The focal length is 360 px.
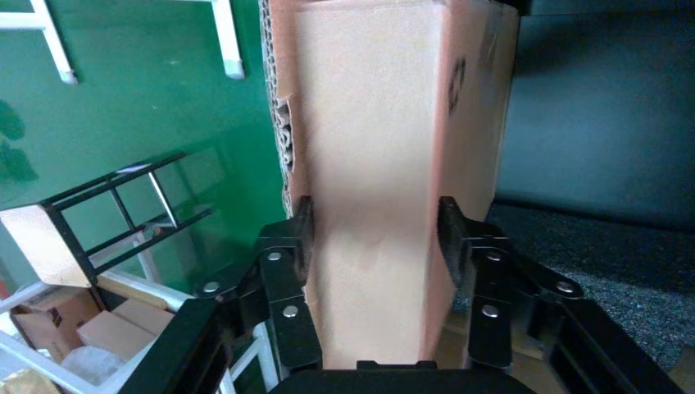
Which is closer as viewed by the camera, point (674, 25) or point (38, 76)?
point (674, 25)

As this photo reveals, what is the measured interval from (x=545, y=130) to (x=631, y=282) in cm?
14.0

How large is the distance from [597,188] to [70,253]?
1.408 metres

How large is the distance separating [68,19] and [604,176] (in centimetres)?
193.9

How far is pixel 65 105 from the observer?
1.771 meters

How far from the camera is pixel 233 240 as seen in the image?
1.692m

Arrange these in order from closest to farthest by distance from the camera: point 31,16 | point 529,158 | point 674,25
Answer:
1. point 674,25
2. point 529,158
3. point 31,16

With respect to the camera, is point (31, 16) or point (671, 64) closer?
point (671, 64)

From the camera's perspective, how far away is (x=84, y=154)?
6.350ft

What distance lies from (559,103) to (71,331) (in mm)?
1722

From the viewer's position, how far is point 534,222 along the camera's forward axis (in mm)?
337

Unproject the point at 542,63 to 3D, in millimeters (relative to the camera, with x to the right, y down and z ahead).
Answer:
(162, -115, 296)

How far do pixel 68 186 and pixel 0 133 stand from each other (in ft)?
1.901

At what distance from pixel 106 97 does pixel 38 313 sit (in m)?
0.935

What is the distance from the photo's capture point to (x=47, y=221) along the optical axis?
3.632ft

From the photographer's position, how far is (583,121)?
30.1cm

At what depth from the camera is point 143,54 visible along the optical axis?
136.4cm

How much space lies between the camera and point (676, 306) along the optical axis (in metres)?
0.247

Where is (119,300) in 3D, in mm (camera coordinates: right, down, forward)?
(-896, 389, 1382)

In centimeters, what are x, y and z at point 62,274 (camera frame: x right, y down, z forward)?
(-99.9, 25.6, 123.5)

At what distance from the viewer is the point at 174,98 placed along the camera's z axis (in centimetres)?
140.3

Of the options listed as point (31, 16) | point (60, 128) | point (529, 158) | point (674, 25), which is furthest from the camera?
point (60, 128)

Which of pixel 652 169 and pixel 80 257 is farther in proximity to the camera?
pixel 80 257
